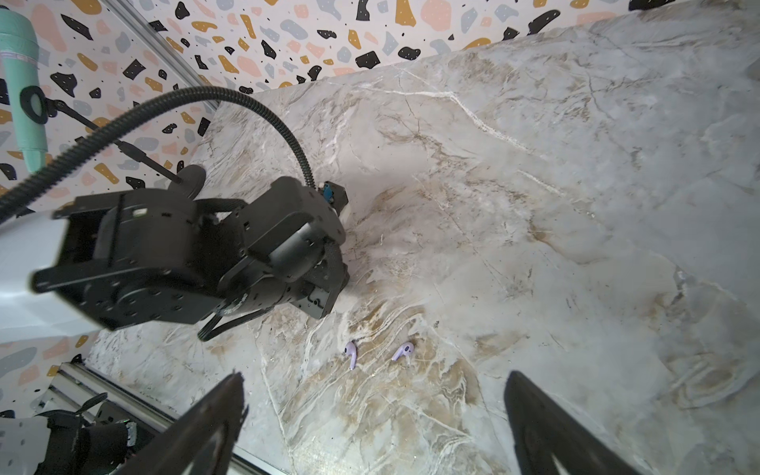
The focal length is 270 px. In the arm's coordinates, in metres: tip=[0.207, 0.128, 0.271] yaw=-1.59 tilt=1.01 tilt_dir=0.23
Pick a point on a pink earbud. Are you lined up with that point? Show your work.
Pink earbud: pixel (405, 350)
Going straight down, the gripper lands at: (454, 385)
Gap right in the picture ~ -0.054 m
Gap up in the picture ~ 0.038 m
Picture right, in the arm's axes = (cos(yaw), sin(yaw)) = (cos(-1.59), sin(-1.59)) = (-0.019, -1.000)
Picture up, in the arm's axes = (-sin(yaw), cos(yaw)) = (1.000, -0.019)
Move = gap right * picture right + gap up * picture up = -0.054 * (-0.019, -1.000) + 0.038 * (1.000, -0.019) = (0.039, 0.053) m
Goal = tip + move = (0.207, 0.128) + (0.039, 0.053) = (0.246, 0.181) m
Distance to move = sqrt(0.039**2 + 0.053**2) = 0.066 m
Lined up (within 0.02 m)? 0.066 >= 0.02, so no
